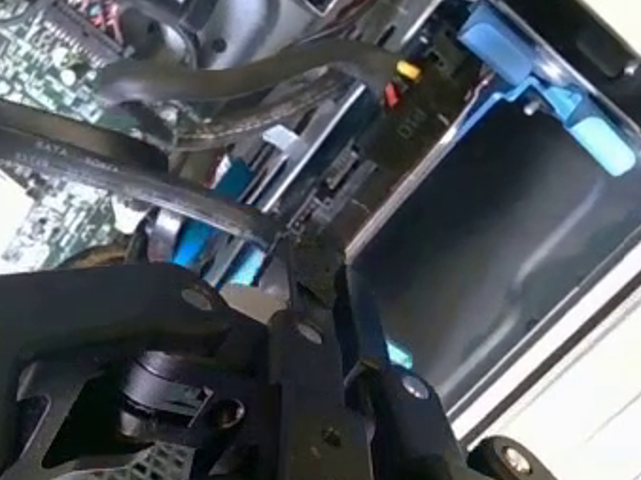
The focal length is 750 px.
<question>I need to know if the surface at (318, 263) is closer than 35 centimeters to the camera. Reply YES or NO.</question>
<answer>YES</answer>
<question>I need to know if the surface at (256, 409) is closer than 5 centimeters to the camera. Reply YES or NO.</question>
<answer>NO</answer>
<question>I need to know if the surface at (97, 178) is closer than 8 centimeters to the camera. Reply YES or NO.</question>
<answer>NO</answer>
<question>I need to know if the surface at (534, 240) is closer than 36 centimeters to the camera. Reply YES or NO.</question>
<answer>YES</answer>
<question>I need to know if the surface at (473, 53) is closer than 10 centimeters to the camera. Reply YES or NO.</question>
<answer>NO</answer>
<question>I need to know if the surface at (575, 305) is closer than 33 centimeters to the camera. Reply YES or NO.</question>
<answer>YES</answer>
